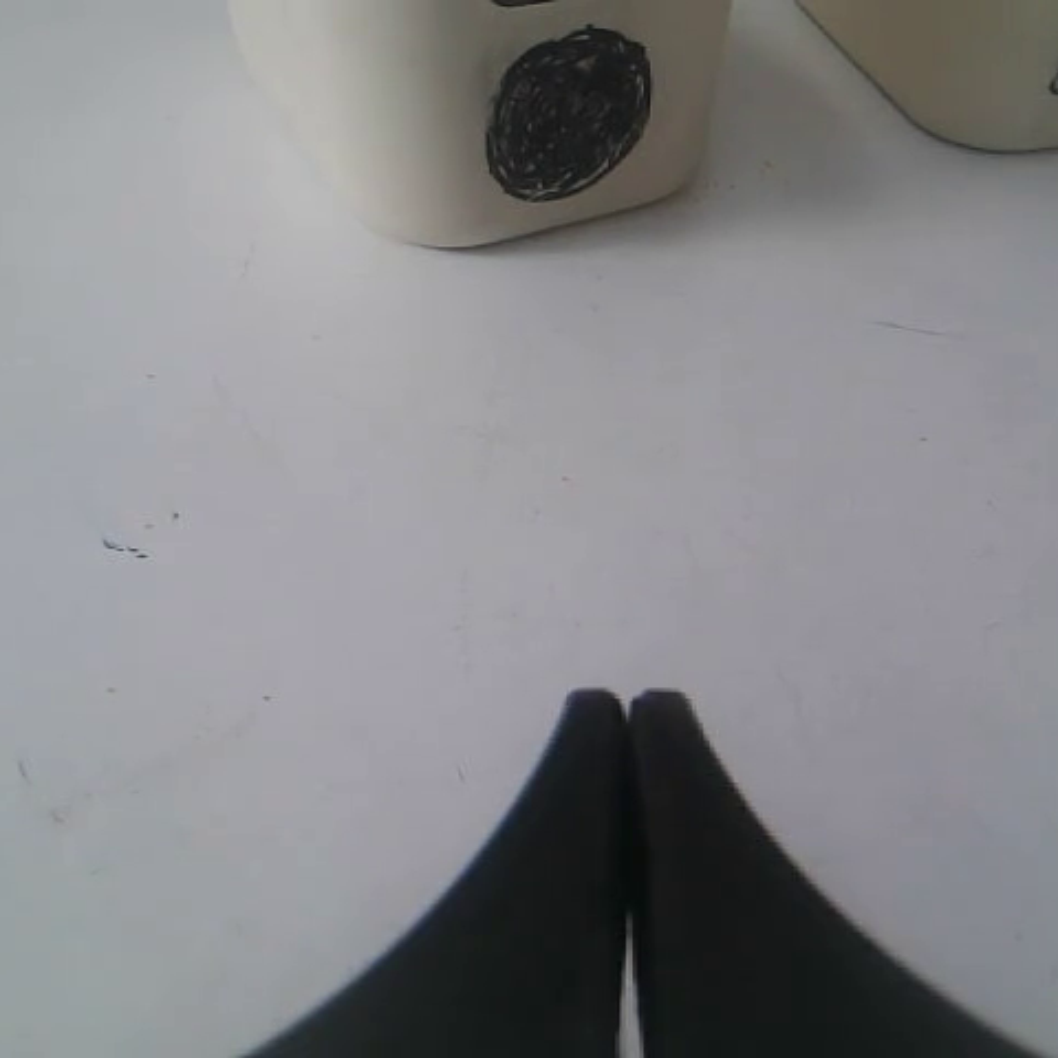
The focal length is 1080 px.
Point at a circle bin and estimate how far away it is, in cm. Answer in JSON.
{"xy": [486, 113], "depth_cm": 36.8}
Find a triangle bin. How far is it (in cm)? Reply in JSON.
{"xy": [1056, 67], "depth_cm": 45.9}
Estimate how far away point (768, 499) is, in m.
0.328
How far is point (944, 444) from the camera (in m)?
0.351
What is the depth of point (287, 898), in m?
0.233
